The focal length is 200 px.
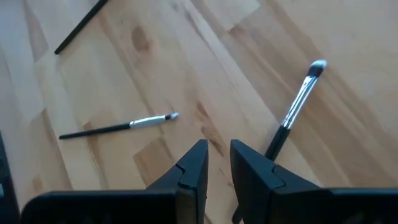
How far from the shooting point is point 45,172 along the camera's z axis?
0.238 meters

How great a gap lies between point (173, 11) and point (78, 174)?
199mm

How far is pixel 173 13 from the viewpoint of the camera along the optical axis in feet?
0.649

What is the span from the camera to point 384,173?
0.126 meters

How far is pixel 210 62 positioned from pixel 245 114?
0.182ft

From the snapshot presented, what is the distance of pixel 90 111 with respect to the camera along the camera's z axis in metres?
0.222

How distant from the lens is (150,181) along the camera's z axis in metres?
0.186

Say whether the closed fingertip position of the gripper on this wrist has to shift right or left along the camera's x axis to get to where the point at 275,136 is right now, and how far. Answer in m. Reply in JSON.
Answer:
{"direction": "right", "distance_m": 0.044}

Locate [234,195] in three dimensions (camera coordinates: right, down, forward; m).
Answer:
(0.026, 0.064, 0.157)

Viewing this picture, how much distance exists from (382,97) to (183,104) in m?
0.144

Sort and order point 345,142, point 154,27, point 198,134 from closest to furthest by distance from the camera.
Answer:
1. point 345,142
2. point 198,134
3. point 154,27

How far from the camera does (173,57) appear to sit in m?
0.192

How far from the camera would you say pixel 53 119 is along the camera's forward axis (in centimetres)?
24.3

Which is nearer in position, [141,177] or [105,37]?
[141,177]

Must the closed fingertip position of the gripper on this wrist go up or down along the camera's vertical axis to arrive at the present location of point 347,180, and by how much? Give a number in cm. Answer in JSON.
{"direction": "down", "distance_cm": 2.6}

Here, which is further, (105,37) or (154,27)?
(105,37)

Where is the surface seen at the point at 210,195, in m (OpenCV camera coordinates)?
(0.007, 0.067, 0.164)

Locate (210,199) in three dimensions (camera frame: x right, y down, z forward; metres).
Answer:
(0.008, 0.070, 0.163)

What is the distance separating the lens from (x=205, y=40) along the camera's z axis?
182 mm

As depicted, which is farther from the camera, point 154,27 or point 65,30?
point 65,30

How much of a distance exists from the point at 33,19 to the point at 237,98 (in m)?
0.313

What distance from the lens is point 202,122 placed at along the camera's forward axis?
17.4 centimetres

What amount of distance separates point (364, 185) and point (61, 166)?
11.20 inches

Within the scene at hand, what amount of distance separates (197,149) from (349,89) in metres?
0.118

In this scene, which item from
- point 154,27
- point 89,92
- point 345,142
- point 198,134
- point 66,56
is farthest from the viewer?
point 66,56

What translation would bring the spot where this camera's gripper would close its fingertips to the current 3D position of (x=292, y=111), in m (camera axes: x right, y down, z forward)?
(0.055, -0.020, 0.036)

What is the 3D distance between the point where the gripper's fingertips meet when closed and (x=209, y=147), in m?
0.061
